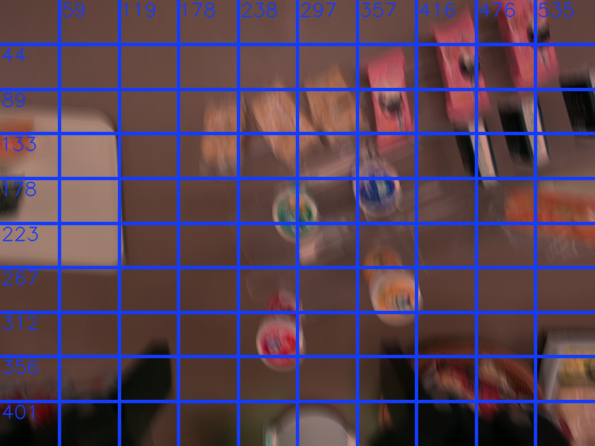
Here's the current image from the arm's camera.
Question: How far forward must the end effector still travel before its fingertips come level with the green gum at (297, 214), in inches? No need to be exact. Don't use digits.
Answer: eleven inches

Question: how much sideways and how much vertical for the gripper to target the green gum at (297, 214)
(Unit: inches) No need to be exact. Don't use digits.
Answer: right zero inches, up one inch

